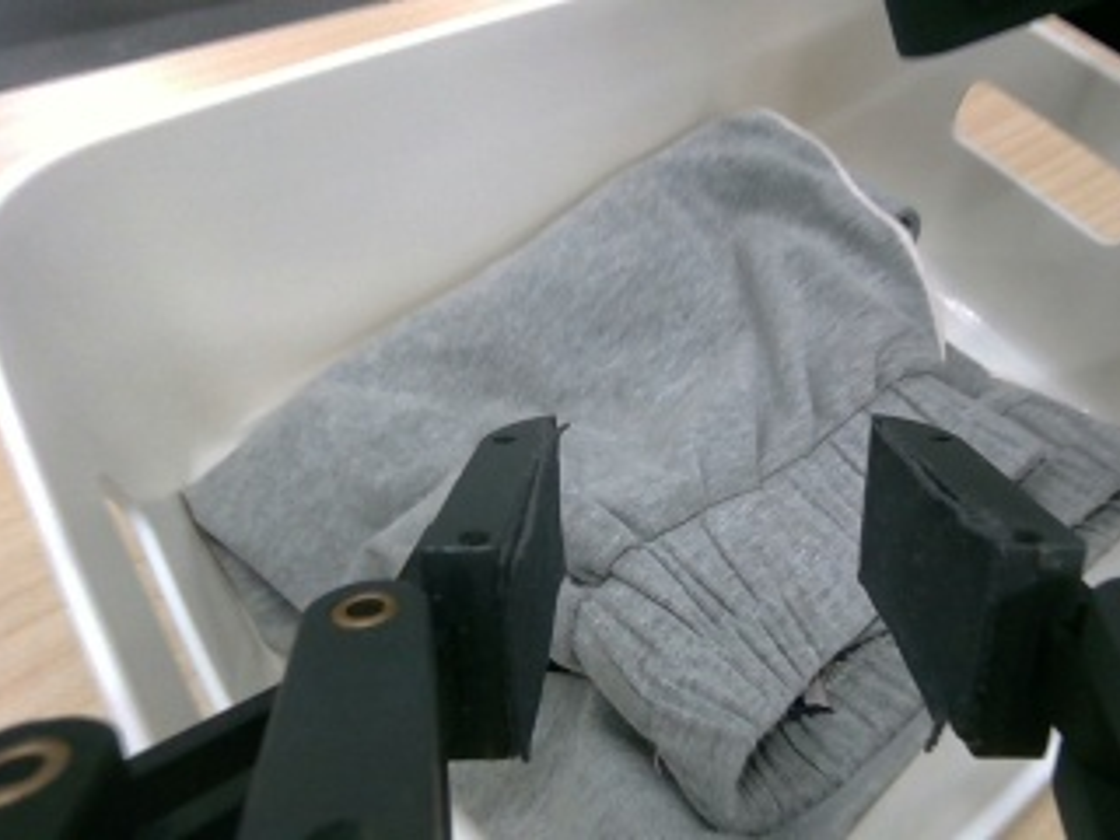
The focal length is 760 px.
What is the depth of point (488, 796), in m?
0.17
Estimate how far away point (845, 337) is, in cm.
21.7
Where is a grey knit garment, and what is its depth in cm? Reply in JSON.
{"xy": [701, 323], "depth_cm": 23.2}
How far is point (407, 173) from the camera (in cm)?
20.9
